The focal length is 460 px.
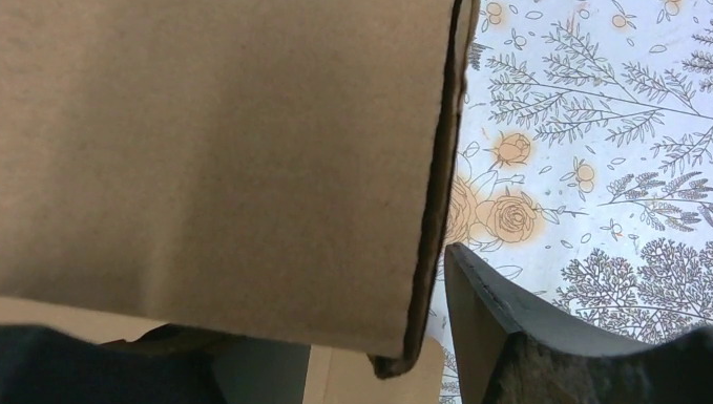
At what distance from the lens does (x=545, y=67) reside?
0.848ft

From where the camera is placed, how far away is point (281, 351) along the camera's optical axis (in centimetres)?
9.9

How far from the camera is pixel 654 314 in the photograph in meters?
0.248

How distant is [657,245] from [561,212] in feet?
0.202

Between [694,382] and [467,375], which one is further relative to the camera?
[467,375]

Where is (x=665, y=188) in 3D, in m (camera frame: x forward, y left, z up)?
(0.255, -0.182, 0.008)

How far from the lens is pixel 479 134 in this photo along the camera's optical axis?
0.253 m

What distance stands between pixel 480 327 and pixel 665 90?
250mm

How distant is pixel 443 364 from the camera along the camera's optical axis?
0.240 m

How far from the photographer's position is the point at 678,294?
0.249 metres

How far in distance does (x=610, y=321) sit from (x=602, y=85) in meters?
0.137

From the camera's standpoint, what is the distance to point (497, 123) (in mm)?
254

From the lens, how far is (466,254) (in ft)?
0.422

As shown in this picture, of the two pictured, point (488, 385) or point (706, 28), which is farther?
point (706, 28)

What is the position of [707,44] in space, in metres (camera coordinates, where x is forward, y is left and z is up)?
(0.265, -0.218, 0.098)

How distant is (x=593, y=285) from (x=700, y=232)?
7.5 cm

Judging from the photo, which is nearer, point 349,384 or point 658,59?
point 349,384

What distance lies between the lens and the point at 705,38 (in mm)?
265

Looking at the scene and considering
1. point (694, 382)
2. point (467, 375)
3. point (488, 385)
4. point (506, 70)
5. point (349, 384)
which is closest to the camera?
point (694, 382)

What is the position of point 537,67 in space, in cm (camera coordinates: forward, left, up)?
(25.8, -10.6, 7.9)

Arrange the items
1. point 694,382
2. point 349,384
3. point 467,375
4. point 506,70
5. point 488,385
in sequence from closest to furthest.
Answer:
1. point 694,382
2. point 488,385
3. point 467,375
4. point 349,384
5. point 506,70

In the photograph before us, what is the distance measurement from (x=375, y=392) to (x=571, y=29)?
9.29 inches

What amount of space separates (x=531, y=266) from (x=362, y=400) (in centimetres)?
11.6
